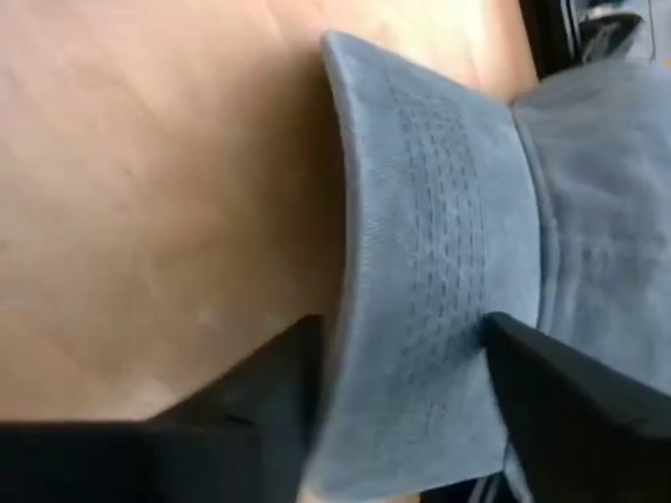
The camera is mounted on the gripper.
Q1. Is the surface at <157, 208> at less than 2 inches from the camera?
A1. No

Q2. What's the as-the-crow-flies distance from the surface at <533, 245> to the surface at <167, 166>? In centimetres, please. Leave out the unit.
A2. 9.5

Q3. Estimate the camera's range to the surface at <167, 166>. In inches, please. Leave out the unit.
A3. 4.1

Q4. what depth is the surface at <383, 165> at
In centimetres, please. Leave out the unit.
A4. 9.3

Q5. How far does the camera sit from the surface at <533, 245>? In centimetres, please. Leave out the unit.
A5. 12.0

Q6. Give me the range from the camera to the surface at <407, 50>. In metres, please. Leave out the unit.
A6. 0.165

